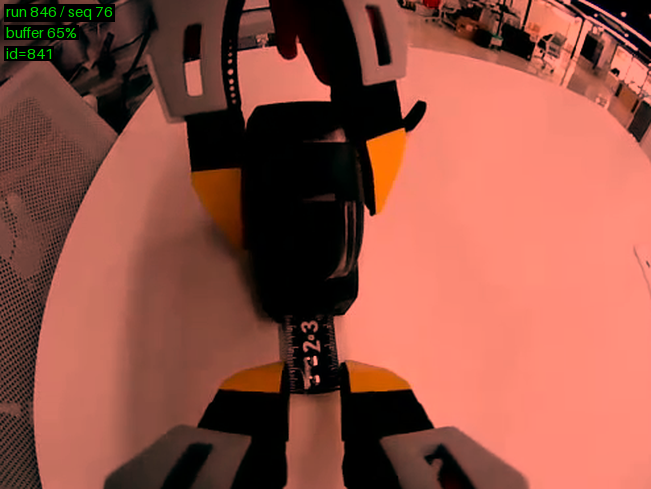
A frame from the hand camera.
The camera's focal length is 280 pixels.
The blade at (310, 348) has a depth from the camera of 12.1 centimetres.
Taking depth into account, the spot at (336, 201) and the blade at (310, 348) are 6.9 centimetres apart.
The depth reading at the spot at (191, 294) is 14.5 centimetres.
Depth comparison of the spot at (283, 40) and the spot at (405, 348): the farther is the spot at (405, 348).
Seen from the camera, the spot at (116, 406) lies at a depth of 10.3 centimetres.
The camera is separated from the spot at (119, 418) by 10.0 centimetres.
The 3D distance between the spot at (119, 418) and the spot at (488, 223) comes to 27.0 centimetres.
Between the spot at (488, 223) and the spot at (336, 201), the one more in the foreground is the spot at (336, 201).
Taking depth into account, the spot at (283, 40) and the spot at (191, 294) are 14.3 centimetres apart.
